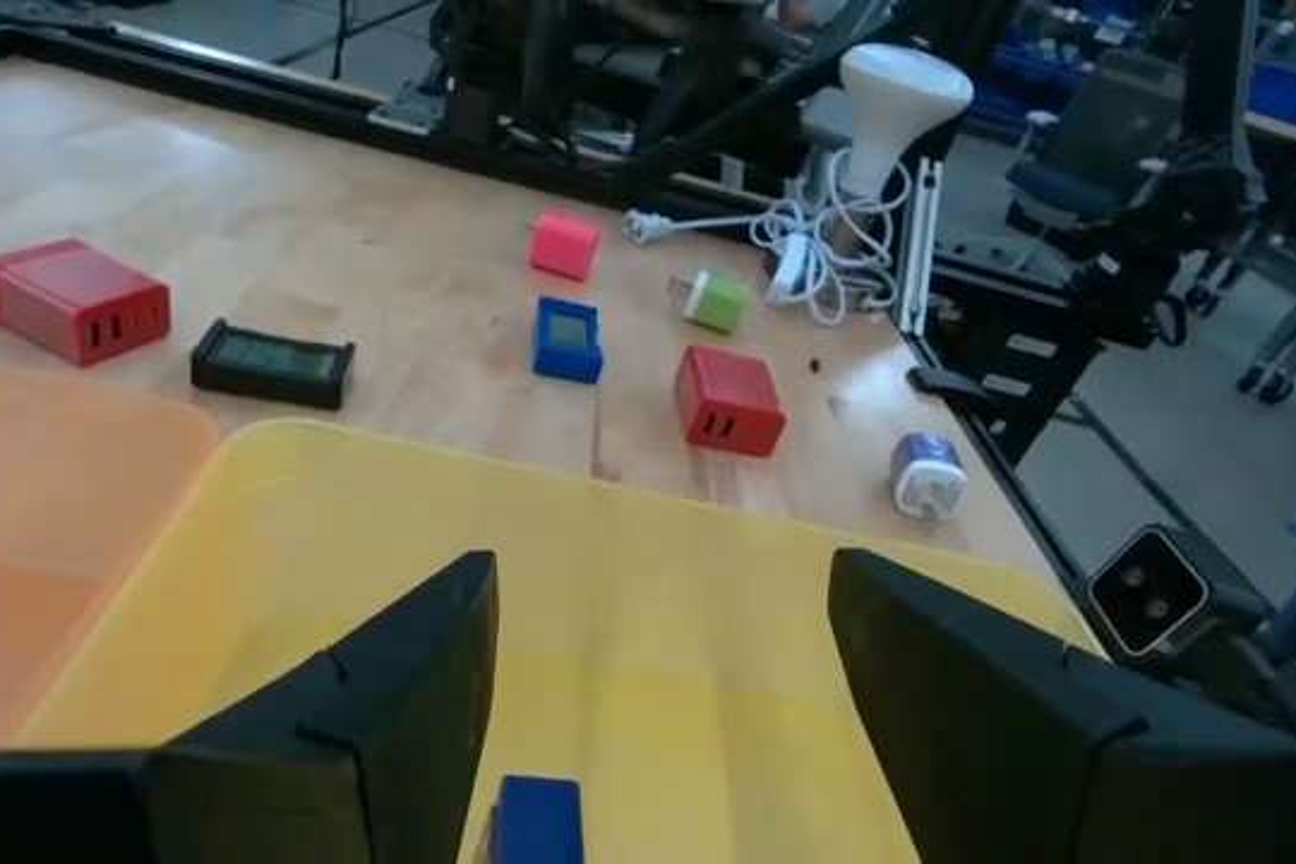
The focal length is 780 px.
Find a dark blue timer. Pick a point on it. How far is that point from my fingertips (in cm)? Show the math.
Where the fingertips would meet: pixel (661, 576), depth ≈ 11.0 cm
Dark blue timer: pixel (538, 819), depth ≈ 14.2 cm
Forward = object depth - fingertip depth = 14.2 - 11.0 = 3.2 cm
Right of the fingertips ≈ -1.9 cm
Down from the fingertips ≈ 5.1 cm
Distance = √(forward² + right² + down²) = √(3.2² + (-1.9)² + 5.1²) = 6.3 cm
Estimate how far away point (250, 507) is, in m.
0.22
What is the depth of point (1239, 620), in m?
0.29
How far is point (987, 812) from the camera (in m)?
0.07
